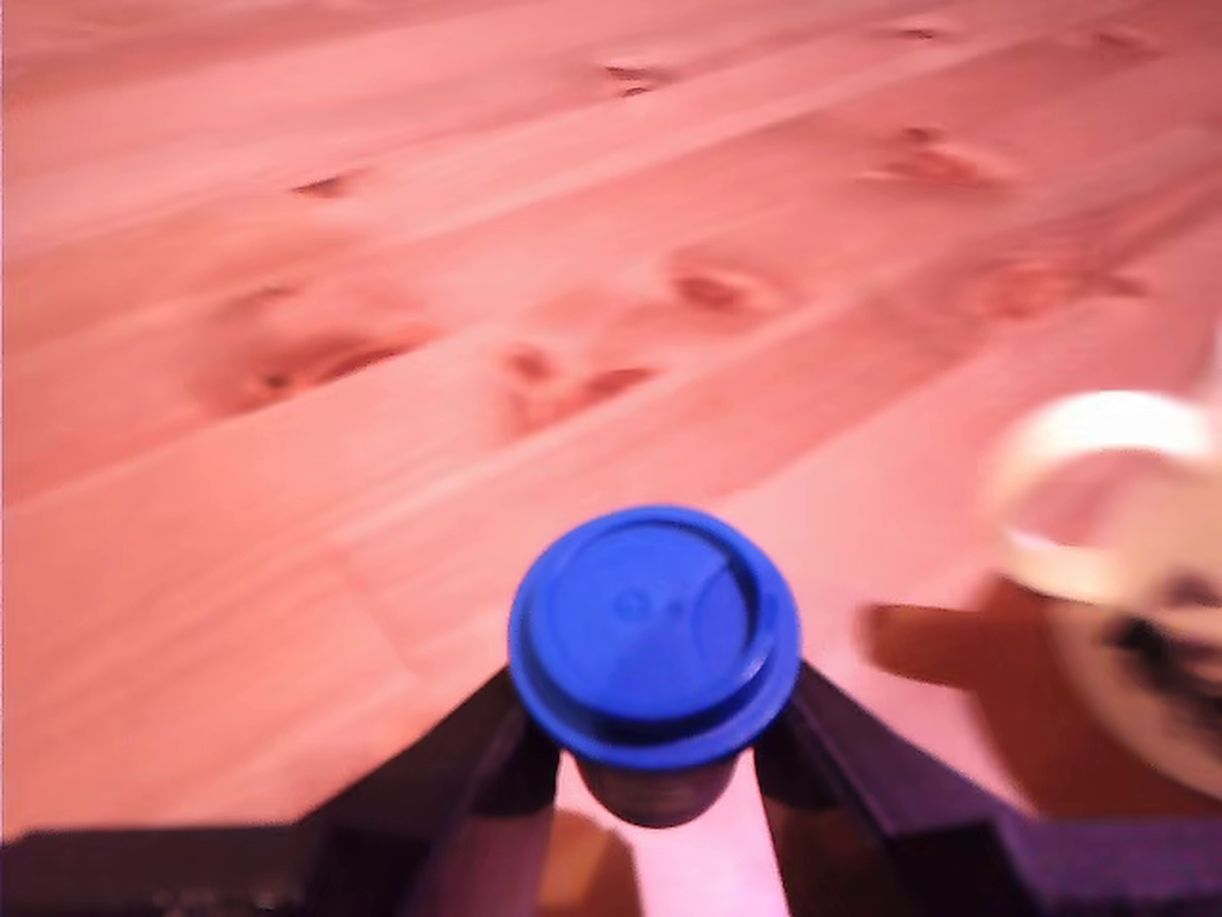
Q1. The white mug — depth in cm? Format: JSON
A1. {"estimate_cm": 16.2}

